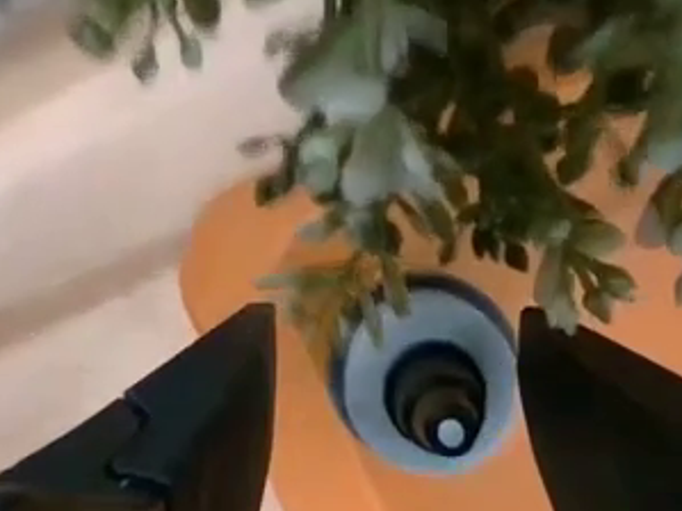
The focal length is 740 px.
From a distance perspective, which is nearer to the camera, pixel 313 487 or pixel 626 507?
pixel 626 507

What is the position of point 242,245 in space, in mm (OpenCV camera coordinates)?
(-27, -3, 201)

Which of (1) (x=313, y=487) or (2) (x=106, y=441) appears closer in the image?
(2) (x=106, y=441)

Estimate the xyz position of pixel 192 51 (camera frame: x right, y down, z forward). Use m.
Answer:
(-0.045, -0.062, 0.220)

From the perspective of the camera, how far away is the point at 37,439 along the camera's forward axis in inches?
8.72

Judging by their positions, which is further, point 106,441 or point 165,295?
point 165,295

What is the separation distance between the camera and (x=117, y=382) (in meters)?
0.22

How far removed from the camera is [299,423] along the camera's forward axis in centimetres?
21.6

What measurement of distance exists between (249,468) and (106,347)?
0.14m

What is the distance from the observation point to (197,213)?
219mm

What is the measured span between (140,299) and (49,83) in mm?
72

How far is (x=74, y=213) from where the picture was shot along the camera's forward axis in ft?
0.73

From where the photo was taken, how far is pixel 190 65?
22.0 centimetres

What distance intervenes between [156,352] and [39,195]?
59mm

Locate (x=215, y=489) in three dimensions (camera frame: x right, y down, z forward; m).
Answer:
(-0.012, 0.022, 0.072)

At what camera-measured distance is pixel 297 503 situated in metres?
0.22

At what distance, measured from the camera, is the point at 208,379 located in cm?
7.9

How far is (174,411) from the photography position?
7.2cm

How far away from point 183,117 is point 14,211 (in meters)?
0.06

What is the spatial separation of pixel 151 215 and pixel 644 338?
0.15 m
